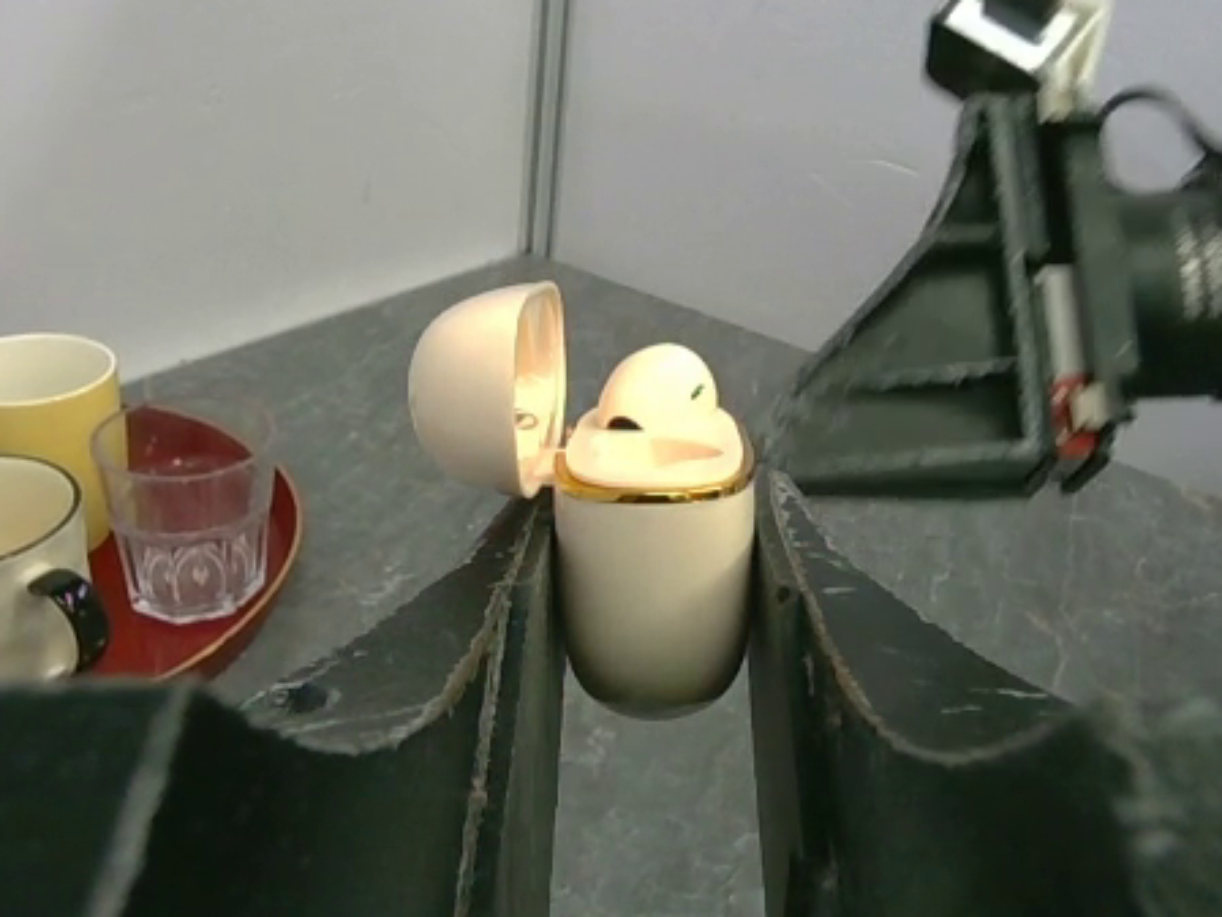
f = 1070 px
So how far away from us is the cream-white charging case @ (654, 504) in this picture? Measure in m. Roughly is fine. Roughly 0.11 m.
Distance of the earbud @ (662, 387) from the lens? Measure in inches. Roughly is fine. Roughly 5 in.
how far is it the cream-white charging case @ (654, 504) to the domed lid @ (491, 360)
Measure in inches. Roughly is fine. Looks like 1 in.
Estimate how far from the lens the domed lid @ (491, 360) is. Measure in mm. About 110 mm.
